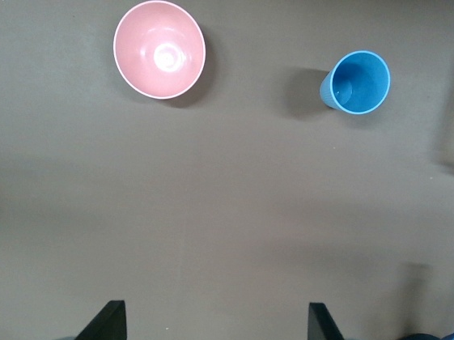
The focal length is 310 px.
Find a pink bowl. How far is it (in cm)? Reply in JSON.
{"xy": [159, 44], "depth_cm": 49.5}
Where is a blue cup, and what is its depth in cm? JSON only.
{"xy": [356, 87], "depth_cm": 51.3}
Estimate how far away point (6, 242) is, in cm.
58.0
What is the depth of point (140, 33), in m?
0.48
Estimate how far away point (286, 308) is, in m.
0.62
